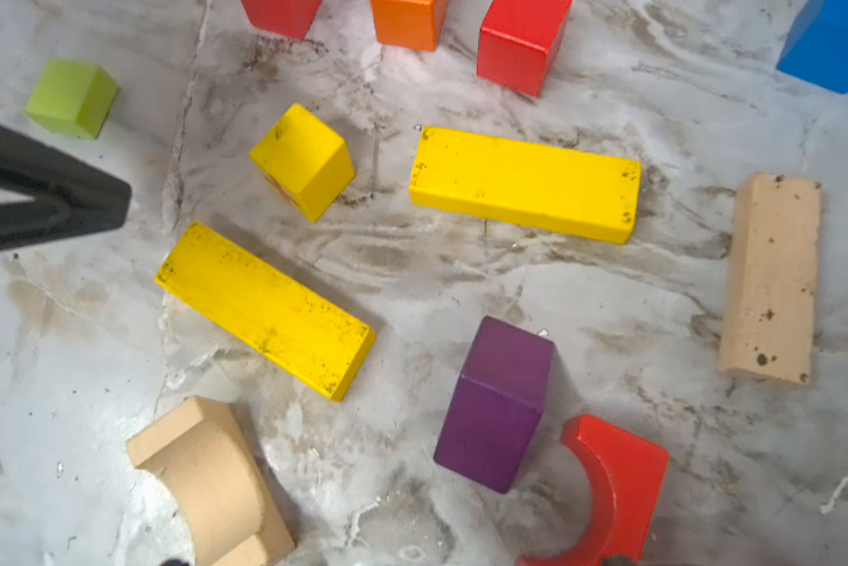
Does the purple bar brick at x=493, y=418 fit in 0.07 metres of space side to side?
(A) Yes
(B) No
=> A
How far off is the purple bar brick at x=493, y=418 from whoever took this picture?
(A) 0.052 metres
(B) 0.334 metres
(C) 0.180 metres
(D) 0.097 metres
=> C
